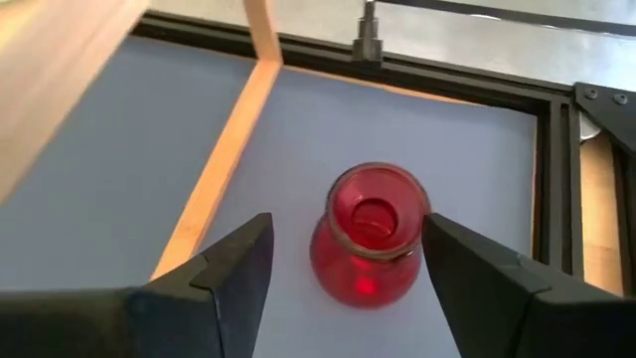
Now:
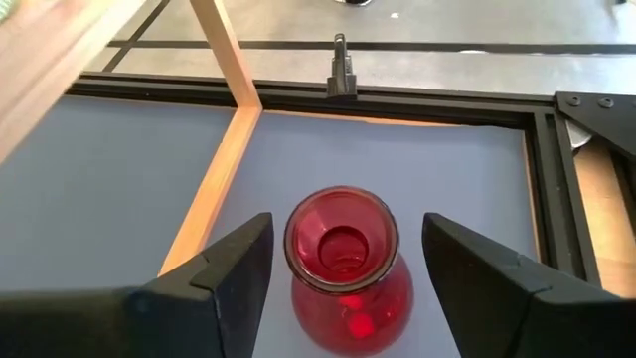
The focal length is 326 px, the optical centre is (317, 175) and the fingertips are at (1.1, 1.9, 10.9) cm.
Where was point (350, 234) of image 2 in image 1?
[383, 207]
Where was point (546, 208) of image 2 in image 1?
[546, 194]
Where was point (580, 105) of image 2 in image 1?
[596, 99]
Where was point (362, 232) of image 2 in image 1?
[394, 207]
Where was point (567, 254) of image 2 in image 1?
[559, 238]
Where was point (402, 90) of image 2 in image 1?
[427, 63]
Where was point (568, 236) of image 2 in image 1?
[563, 222]
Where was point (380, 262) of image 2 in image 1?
[408, 238]
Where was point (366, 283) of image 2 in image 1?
[389, 255]
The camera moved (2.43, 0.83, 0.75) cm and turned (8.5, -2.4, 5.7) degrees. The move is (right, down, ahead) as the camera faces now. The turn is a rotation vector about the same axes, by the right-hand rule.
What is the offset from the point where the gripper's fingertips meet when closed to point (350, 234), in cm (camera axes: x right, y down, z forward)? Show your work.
In image 1: (383, 207)
Lens distortion: small
Corrected for the turn = (383, 207) rotated by (-8.5, 2.4, -5.7) degrees = (405, 250)
Shift in x = 405 − 350 = 55 px
Pixels from centre = 405 − 317 = 88 px
Depth = (focal length × move right − pixels from centre × move ahead) / shift = (326 × 2.43 − 88 × 0.75) / 55 = (792.18 − 66) / 55 = 726.18 / 55 = 13.2 cm
Right of the camera = (x − centre x) × depth / focal length = (350 − 317) × 13.2 / 326 = 1.3 cm
Down from the camera = (y − centre y) × depth / focal length = (234 − 175) × 13.2 / 326 = 2.4 cm
Offset = (right, down, depth) − fingertips = (1.3, 2.4, 13.2) − (1.1, 1.9, 10.9) = (0.2, 0.5, 2.3) cm
Between the fingers? no
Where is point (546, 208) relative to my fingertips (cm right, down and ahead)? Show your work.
In image 1: (546, 194)
Lens distortion: small
Corrected for the turn = (546, 194) rotated by (-8.5, 2.4, -5.7) degrees = (574, 220)
Shift in x = 574 − 546 = 28 px
Pixels from centre = 574 − 317 = 257 px
Depth = (focal length × move right − pixels from centre × move ahead) / shift = (326 × 2.43 − 257 × 0.75) / 28 = (792.18 − 192.75) / 28 = 599.43 / 28 = 21.4 cm
Right of the camera ≈ 15.2 cm
Down from the camera ≈ 2.2 cm
Offset = (right, down, depth) − fingertips = (15.2, 2.2, 21.4) − (1.1, 1.9, 10.9) = (14.1, 0.3, 10.5) cm
Between the fingers? no
